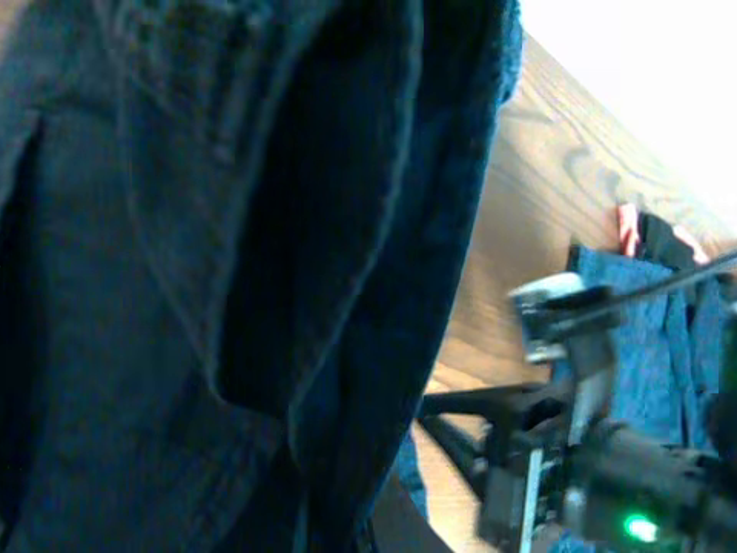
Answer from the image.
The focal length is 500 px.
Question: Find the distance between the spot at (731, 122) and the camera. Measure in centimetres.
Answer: Around 56.7 centimetres.

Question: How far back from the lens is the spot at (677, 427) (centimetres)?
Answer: Around 64.0 centimetres.

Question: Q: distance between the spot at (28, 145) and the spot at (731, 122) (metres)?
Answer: The distance is about 0.659 metres.

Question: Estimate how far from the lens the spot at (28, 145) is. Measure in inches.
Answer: Depth: 8.7 inches.

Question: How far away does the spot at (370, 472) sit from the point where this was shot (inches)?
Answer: Its depth is about 2.8 inches.

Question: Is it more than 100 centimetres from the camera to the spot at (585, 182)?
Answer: No

